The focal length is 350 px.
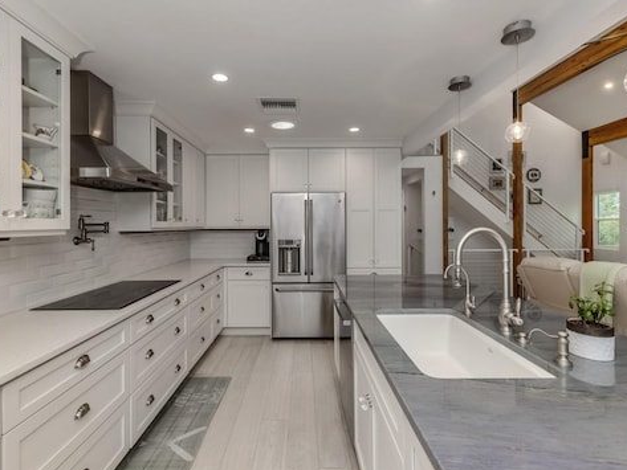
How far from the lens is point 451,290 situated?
7.93ft

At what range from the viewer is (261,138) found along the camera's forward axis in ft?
14.0

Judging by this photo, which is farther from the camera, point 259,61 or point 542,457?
point 259,61

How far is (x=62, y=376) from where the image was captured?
157 centimetres

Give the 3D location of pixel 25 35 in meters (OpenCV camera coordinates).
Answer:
(-1.37, -0.96, 1.82)

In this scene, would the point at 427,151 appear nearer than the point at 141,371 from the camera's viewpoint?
No

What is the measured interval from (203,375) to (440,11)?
3360mm

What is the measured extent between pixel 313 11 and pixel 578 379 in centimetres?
189

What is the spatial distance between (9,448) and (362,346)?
1.34 meters

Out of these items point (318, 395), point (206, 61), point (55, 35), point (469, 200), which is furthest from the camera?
point (469, 200)

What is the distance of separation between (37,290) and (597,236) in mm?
7529

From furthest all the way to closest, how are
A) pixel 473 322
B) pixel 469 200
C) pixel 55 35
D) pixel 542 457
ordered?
pixel 469 200
pixel 55 35
pixel 473 322
pixel 542 457

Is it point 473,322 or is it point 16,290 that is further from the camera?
point 16,290

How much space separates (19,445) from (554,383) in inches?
71.0

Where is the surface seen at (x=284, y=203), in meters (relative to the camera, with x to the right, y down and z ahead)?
(-0.32, -0.38, 4.25)

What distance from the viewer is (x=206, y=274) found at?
146 inches

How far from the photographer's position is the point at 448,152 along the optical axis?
5737mm

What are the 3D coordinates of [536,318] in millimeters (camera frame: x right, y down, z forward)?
(1055, 393, 1568)

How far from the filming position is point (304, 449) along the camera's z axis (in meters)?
2.21

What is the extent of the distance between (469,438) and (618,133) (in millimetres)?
6150

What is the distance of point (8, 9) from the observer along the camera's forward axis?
172 cm

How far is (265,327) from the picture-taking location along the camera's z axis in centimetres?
448

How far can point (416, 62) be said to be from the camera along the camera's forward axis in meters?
2.28
